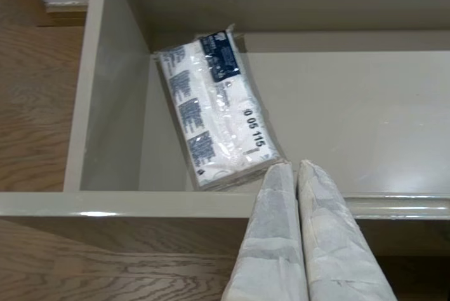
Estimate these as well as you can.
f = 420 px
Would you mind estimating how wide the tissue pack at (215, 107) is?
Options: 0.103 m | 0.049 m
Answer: 0.103 m
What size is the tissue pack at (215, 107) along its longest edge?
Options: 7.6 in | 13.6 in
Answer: 7.6 in
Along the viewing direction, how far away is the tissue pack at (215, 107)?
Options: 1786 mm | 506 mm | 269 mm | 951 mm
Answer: 506 mm
